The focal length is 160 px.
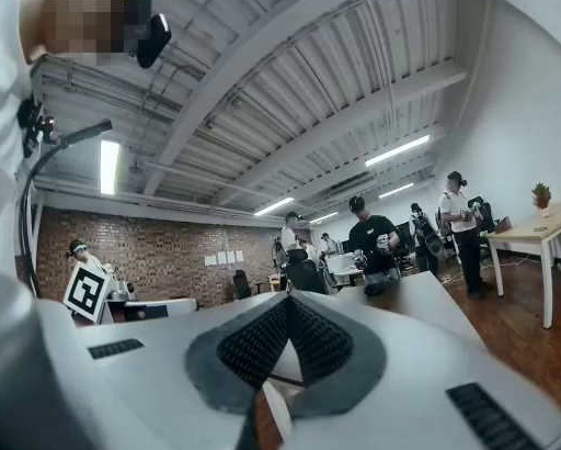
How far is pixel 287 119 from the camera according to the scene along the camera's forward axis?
210.8 cm

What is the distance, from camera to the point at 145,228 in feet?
9.434

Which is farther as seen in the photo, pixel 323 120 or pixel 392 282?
pixel 323 120

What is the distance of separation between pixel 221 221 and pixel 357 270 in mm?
3554

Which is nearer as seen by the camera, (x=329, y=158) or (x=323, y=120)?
(x=323, y=120)

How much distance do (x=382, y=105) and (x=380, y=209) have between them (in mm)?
4030

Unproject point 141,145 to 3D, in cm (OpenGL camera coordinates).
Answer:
(-207.1, 113.0, -188.1)

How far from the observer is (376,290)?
1.075 meters

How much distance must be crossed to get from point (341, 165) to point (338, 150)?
657 mm

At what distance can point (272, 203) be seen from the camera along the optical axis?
478.5 cm

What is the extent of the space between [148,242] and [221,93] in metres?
3.116

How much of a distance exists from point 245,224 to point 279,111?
11.685 feet

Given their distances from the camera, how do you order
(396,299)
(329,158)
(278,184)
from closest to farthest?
(396,299)
(329,158)
(278,184)

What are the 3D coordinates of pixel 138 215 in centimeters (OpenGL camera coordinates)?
(-288.2, 13.8, -279.0)

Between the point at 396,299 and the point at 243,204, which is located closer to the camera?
the point at 396,299

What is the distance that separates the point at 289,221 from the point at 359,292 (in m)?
1.461

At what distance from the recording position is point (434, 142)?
2.930m

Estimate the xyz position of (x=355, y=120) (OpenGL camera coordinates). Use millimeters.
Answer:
(1038, 1439, -1901)

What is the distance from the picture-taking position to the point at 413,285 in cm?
91.6

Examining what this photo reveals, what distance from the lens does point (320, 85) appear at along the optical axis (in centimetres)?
160.0

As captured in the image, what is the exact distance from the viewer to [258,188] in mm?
4102

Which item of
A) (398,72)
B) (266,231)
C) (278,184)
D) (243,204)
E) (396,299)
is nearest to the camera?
(396,299)

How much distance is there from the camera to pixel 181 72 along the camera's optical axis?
1.140m
